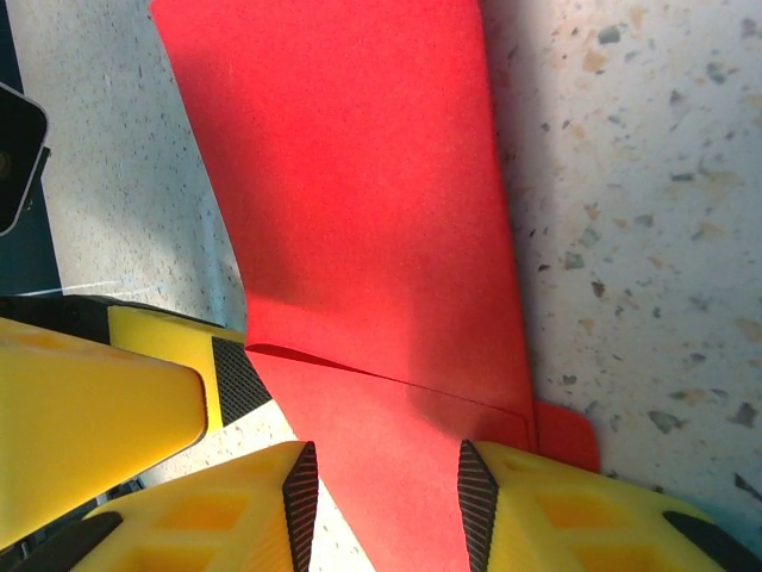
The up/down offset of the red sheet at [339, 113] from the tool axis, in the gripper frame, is 2.4 inches up.
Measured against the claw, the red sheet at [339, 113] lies left.
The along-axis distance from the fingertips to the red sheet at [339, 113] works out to 1.4 inches.
